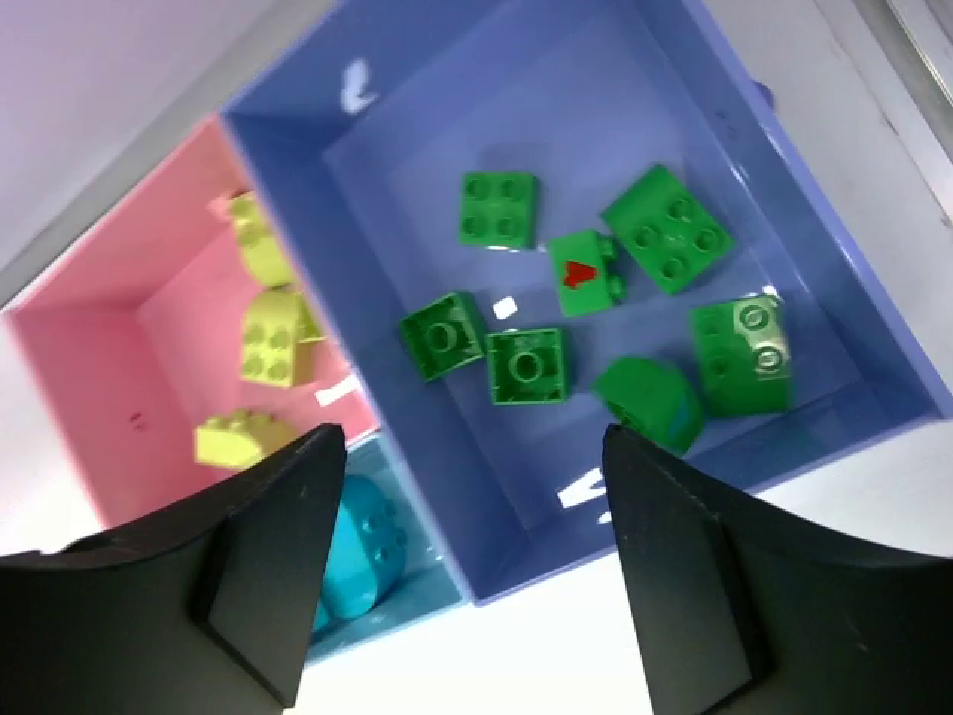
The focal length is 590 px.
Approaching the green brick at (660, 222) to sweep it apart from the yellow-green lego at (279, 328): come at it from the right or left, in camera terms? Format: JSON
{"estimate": "left"}
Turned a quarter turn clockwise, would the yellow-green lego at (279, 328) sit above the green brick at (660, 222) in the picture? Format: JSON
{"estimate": "yes"}
